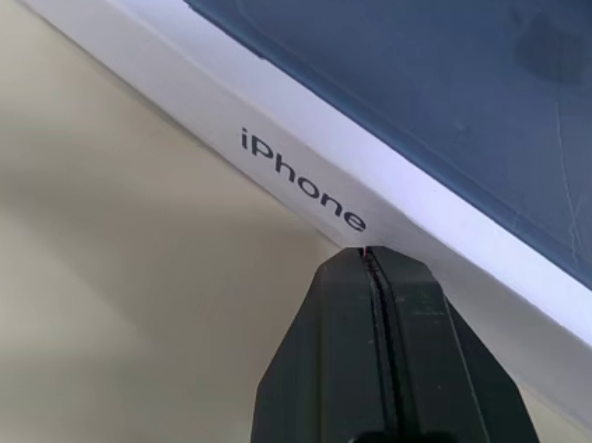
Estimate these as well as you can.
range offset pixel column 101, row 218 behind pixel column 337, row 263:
28 mm
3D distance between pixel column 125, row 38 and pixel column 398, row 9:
47 mm
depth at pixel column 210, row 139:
102 mm
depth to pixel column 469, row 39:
94 mm
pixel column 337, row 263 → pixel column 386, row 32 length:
40 mm
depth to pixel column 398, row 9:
94 mm
